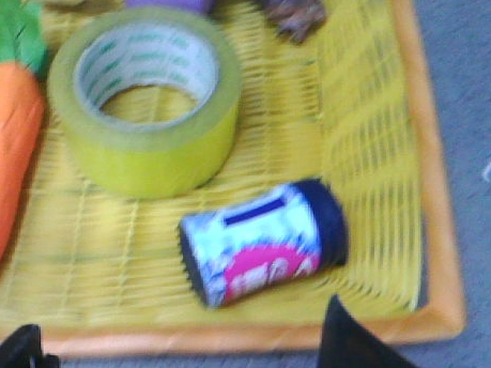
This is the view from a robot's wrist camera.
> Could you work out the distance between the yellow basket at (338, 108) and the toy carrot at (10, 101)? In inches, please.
Estimated: 8.0 inches.
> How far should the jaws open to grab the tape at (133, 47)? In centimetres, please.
Probably around 10.4 centimetres.
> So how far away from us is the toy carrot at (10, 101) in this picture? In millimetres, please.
318 millimetres.
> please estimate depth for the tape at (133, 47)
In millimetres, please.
About 336 millimetres.
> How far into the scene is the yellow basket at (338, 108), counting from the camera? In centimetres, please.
Looks like 33.2 centimetres.
